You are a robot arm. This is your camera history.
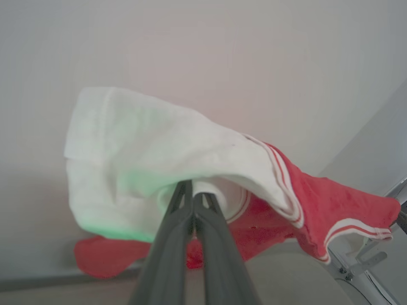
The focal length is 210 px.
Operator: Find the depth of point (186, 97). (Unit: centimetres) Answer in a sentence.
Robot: It's roughly 25.7 cm from the lens.
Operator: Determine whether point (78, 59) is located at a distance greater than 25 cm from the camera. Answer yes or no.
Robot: No
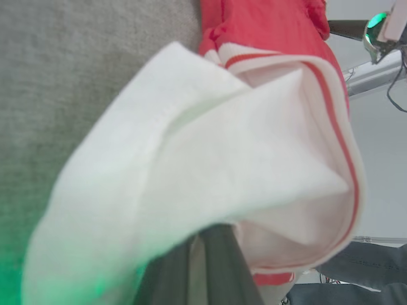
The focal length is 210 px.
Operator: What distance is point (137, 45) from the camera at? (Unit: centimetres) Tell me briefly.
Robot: Around 8.0 cm.
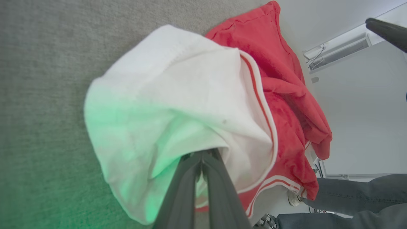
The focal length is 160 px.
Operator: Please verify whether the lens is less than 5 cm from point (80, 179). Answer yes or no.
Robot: No
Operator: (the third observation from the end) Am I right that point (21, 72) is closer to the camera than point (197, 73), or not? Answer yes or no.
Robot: Yes
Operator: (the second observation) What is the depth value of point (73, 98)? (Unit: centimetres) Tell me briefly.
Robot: Looks like 6.4 cm.
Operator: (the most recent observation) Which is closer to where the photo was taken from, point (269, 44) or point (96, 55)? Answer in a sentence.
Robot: Pretty sure it's point (96, 55).
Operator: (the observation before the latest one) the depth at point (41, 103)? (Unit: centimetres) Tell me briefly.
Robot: Around 5.6 cm.
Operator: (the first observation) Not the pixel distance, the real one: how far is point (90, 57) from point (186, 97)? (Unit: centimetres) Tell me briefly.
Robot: Around 11.1 cm, point to point.
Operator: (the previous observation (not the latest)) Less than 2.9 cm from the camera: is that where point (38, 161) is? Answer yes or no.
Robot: No
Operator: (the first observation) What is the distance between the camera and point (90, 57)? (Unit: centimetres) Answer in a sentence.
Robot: It's 19.5 cm away.
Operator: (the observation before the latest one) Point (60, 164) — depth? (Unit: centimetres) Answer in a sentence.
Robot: I'd estimate 6.4 cm.
